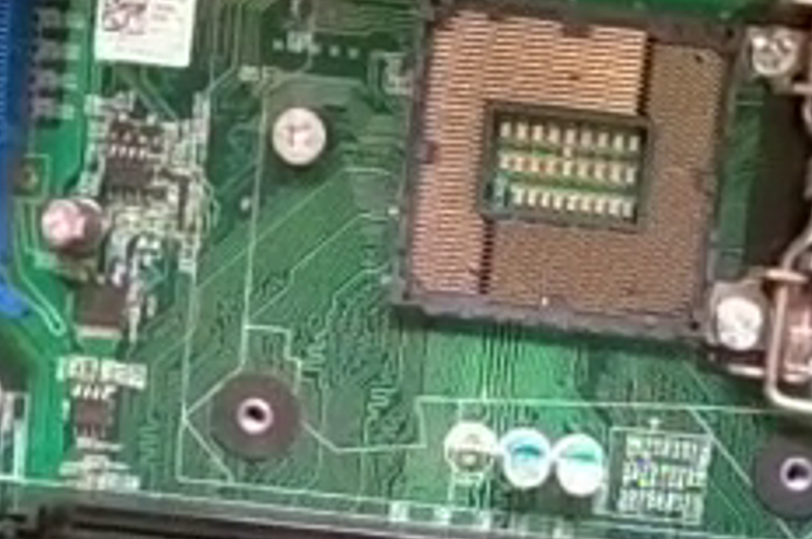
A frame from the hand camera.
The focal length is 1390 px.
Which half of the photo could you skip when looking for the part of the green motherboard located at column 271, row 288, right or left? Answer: right
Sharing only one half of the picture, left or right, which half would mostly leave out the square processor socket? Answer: left
